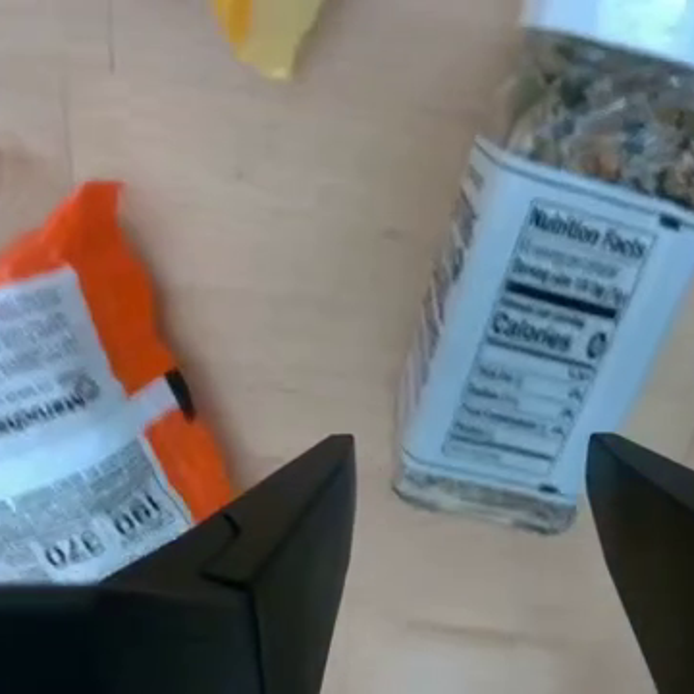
[request] Determine the displacement, expressed in the gripper frame, that brings the fingertips to the spice jar.
[reply] right by 0.8 inches; up by 1.8 inches; forward by 0.6 inches
